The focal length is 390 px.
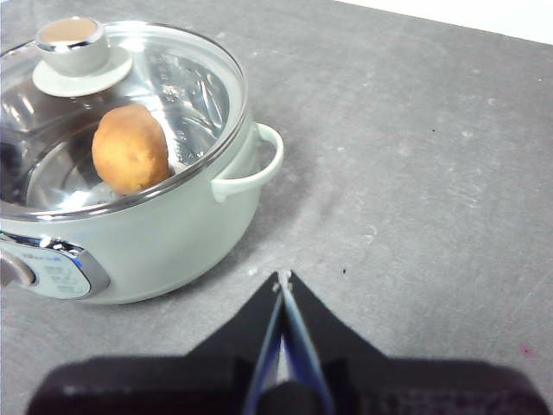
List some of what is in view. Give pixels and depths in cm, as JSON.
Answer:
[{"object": "potato", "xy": [131, 149], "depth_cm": 32.5}]

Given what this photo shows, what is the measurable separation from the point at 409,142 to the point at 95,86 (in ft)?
1.144

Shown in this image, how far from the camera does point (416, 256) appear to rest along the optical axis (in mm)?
374

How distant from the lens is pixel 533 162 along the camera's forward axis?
0.448 metres

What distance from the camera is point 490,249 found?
0.377 metres

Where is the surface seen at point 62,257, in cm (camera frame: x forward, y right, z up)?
(25.7, -14.5, -3.3)

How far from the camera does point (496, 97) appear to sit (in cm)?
52.6

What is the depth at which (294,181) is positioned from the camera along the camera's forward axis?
0.439m

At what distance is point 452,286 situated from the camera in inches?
13.90

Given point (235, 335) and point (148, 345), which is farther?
point (148, 345)

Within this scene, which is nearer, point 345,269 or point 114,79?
point 114,79

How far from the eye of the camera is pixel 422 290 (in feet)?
1.154

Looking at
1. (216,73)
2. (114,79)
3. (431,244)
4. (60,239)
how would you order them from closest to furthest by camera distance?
(60,239), (114,79), (216,73), (431,244)

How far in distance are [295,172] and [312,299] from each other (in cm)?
34.7

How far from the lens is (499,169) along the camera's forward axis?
44.3 centimetres

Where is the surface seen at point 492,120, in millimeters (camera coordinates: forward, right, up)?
(496, 265, 109)

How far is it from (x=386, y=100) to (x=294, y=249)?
0.268 meters
